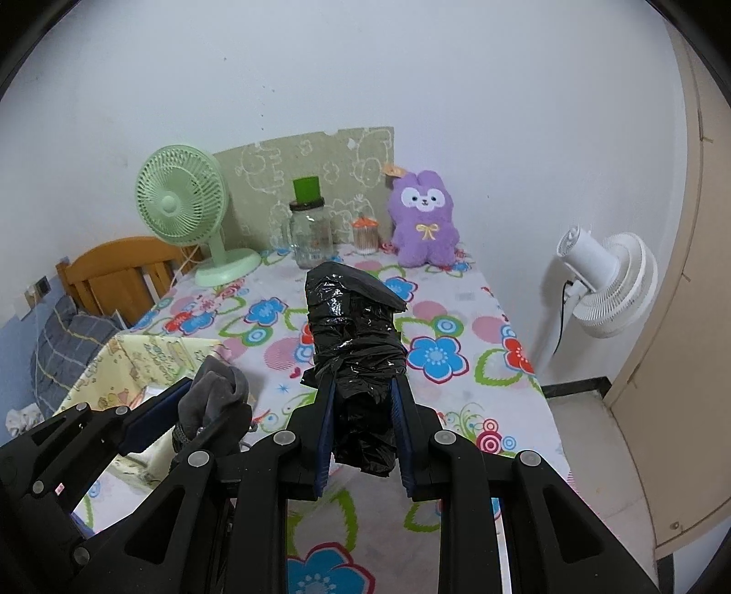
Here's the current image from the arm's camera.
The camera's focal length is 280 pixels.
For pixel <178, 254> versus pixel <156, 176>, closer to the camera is pixel <156, 176>.
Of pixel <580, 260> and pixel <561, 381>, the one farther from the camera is pixel <561, 381>.
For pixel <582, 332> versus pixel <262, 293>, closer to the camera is pixel <262, 293>.
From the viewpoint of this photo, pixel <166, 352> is 26 centimeters away.
